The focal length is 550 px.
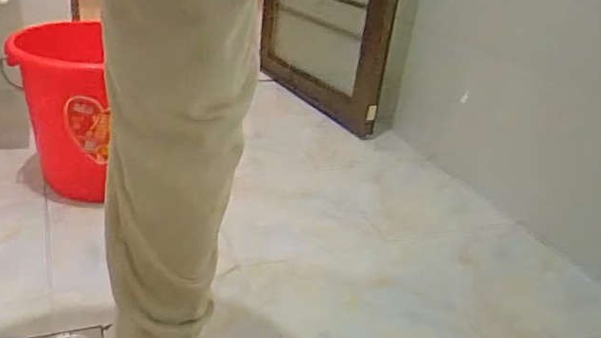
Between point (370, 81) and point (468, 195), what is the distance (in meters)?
0.378

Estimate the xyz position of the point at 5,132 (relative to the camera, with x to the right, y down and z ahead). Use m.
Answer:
(-0.737, -0.093, 1.310)

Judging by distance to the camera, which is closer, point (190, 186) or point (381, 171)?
point (190, 186)

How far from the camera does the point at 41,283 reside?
0.814m

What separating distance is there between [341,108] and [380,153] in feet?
0.507

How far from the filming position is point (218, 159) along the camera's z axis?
0.470 m

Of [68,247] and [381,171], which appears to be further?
[381,171]

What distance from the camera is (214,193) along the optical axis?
503 millimetres

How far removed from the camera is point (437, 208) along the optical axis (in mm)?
1174

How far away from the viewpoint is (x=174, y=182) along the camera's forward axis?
0.481m

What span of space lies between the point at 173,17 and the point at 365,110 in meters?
1.045

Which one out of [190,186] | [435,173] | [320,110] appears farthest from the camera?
[320,110]

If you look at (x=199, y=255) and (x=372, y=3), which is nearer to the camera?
(x=199, y=255)

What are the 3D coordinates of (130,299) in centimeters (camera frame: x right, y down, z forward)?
(-18.5, 14.3, 57.8)

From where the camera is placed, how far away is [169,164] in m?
0.468

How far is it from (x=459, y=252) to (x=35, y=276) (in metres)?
0.747

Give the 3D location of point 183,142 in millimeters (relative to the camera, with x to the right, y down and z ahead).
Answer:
(-96, -22, 443)

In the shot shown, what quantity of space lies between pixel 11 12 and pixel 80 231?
2.406 ft

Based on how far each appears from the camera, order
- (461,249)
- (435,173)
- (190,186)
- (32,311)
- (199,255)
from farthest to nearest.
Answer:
(435,173), (461,249), (32,311), (199,255), (190,186)

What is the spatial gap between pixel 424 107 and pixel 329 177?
0.357 meters

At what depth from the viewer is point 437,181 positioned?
1.261 m

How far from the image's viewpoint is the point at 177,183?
482 mm

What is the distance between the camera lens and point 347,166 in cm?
137.8
